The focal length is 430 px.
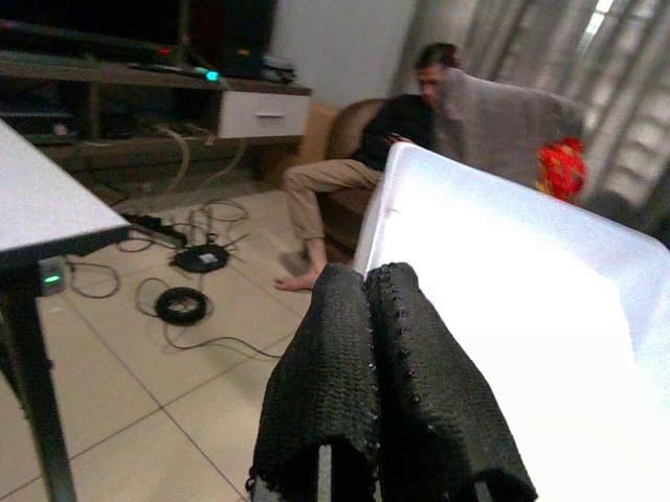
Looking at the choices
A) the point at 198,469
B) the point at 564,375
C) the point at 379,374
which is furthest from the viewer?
the point at 198,469

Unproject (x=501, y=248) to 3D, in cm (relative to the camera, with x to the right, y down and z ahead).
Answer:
(8.4, 0.1, 21.3)

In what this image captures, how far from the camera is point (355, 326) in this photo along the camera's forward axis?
68mm

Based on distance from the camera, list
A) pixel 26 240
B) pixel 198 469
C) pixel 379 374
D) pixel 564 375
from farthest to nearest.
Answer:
pixel 198 469, pixel 26 240, pixel 564 375, pixel 379 374

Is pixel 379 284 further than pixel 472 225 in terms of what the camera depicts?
No

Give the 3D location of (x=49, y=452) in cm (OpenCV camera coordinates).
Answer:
(-35.8, 25.8, 53.1)

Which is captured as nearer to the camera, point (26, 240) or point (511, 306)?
point (511, 306)

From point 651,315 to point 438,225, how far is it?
0.111 metres

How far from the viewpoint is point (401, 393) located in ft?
0.197

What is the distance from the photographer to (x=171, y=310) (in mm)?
1297

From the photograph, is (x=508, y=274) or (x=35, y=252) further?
(x=35, y=252)

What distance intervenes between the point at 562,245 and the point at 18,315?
500 millimetres

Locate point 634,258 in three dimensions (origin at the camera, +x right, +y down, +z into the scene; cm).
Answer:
(15.2, 0.6, 21.5)

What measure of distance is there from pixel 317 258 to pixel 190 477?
79.5 centimetres

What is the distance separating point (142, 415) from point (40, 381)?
57.5 centimetres

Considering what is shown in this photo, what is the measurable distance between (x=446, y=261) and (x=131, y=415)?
102.6cm

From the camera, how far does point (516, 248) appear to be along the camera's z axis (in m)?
0.217

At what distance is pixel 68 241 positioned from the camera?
40.5 centimetres

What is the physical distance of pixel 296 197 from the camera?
1496mm

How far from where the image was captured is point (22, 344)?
45.0cm

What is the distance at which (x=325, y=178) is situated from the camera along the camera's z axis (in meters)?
1.499

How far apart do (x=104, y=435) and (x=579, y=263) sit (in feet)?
3.408

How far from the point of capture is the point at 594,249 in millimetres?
217
